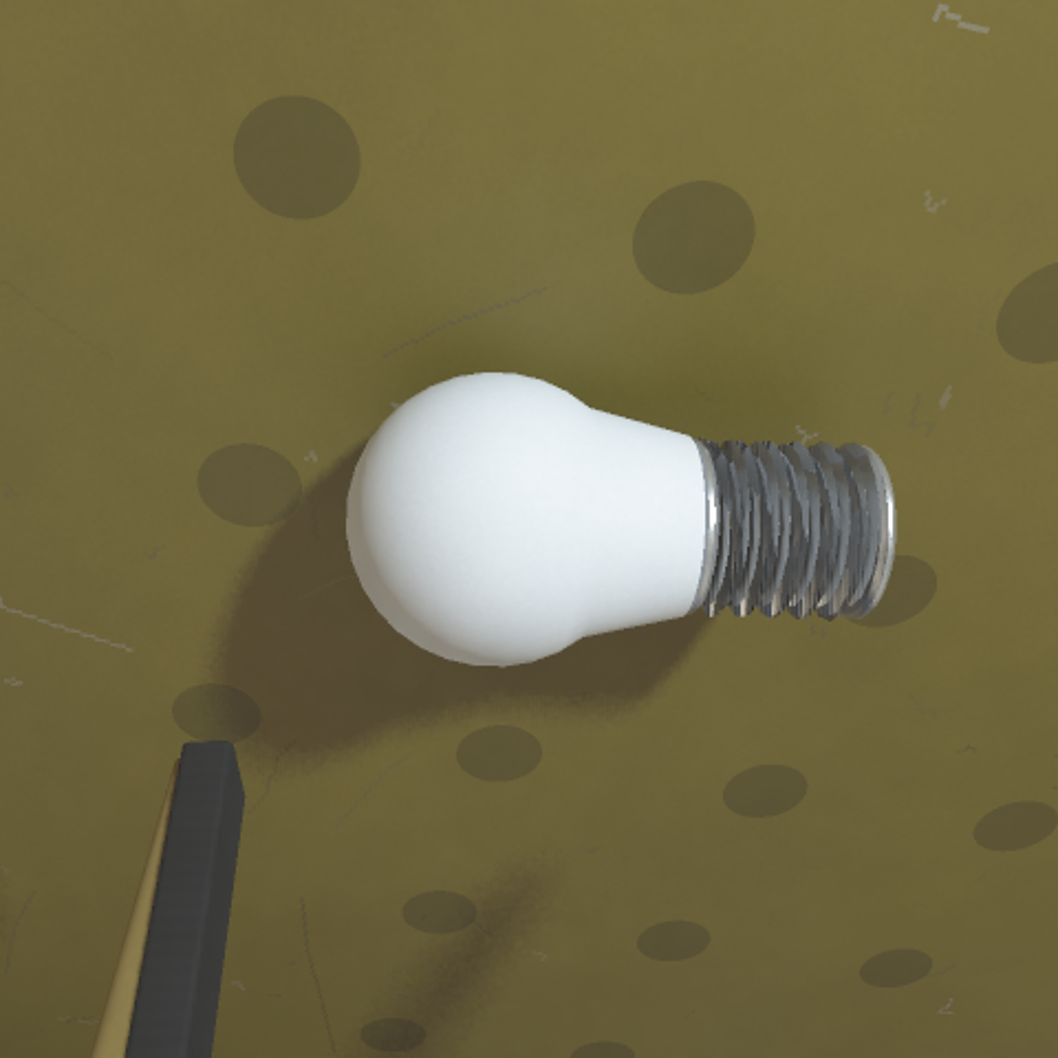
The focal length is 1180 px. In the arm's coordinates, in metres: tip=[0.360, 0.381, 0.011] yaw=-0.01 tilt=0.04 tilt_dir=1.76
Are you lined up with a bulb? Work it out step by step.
Bulb: pixel (598, 523)
Going straight down, the gripper lands at: (619, 574)
Offset right in the picture ≈ -0.002 m
Offset up in the picture ≈ 0.007 m
Picture right, in the arm's axes = (cos(yaw), sin(yaw)) = (cos(-0.01), sin(-0.01)) = (1.000, -0.010)
Picture up, in the arm's axes = (-sin(yaw), cos(yaw)) = (0.010, 1.000)
Move = offset right · picture right + offset up · picture up = -0.002 · (1.000, -0.010) + 0.007 · (0.010, 1.000) = (-0.002, 0.007) m
Target = tip + move = (0.360, 0.381) + (-0.002, 0.007) = (0.358, 0.388) m
Distance to move = √((-0.002)² + 0.007²) = 0.007 m
Lined up (within 0.02 m)? 0.007 < 0.02, so yes
